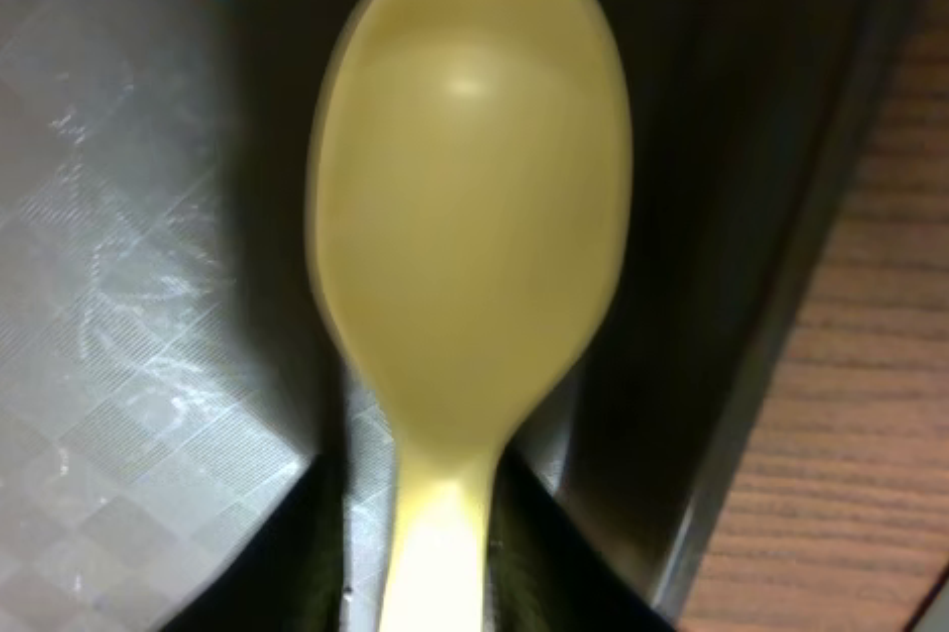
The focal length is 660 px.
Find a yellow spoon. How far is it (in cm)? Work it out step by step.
Position in the image: (473, 164)
Opposite edges: (315, 282), (614, 282)
Apparent size = 614 − 315 = 299 px
Physical size ≈ 3.4 cm
Depth = focal length × physical size ÷ apparent size = 660 × 3.4 ÷ 299 = 7.5 cm
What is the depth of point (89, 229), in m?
0.08
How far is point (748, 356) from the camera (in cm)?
8.8
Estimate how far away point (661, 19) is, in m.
0.07
